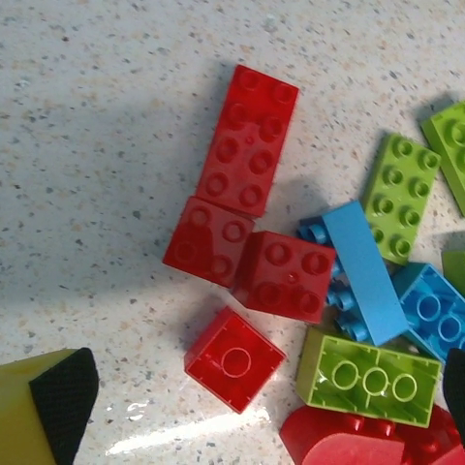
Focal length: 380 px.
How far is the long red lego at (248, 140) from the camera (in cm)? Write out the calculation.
True span ≈ 6.2 cm
Edges: (228, 207), (268, 76)
Span in the image = √((268 - 228)² + (207 - 76)²) = 137 px
Distance from the camera = focal length × true span / span in the image = 380 × 6.2 / 137 = 17.2 cm
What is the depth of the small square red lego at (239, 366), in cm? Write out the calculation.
True span ≈ 3.4 cm
Edges: (200, 334), (262, 384)
Span in the image = √((262 - 200)² + (384 - 334)²) = 80 px
Distance from the camera = focal length × true span / span in the image = 380 × 3.4 / 80 = 16.1 cm
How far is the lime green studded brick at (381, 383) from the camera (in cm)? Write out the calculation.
True span ≈ 6.7 cm
Edges: (299, 363), (433, 396)
Span in the image = √((433 - 299)² + (396 - 363)²) = 138 px
Distance from the camera = focal length × true span / span in the image = 380 × 6.7 / 138 = 18.4 cm
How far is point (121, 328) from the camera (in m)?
0.171
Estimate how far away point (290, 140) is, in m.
0.192
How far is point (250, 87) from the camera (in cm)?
16.6
